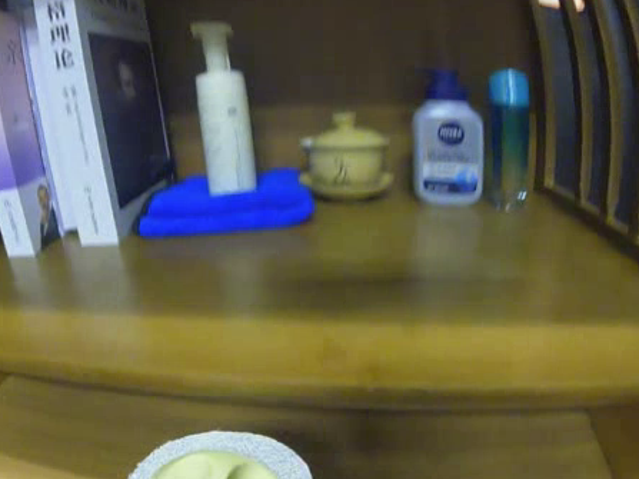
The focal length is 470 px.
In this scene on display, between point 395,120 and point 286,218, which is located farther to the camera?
point 395,120

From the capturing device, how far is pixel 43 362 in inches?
7.17

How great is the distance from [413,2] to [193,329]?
43.6cm

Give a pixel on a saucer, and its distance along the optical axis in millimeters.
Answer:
(349, 190), 413 millimeters

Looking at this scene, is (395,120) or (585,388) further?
(395,120)

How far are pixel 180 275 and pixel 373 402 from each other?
157 millimetres

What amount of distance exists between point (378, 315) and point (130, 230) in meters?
0.230

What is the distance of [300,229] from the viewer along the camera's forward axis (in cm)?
35.5

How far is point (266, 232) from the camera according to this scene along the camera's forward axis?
0.348 m

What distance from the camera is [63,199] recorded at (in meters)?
0.345

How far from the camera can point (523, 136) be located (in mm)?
394

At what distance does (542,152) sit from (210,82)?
340mm

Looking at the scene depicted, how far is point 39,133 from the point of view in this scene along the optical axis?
317mm

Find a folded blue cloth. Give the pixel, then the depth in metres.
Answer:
[226, 206], 0.354 metres

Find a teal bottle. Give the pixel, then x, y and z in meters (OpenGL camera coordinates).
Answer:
(509, 135), at (0.177, 0.112, -0.394)

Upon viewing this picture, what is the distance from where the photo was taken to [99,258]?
0.308m

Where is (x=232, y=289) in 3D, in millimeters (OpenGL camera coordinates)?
(-48, -31, -254)

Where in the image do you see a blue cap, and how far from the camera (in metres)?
[446,86], 0.384 metres

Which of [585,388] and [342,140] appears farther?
[342,140]

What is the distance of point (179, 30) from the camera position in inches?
17.51

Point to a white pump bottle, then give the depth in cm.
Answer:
(225, 120), 38.1 cm

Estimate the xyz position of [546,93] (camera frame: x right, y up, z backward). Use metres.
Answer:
(0.244, 0.178, -0.422)
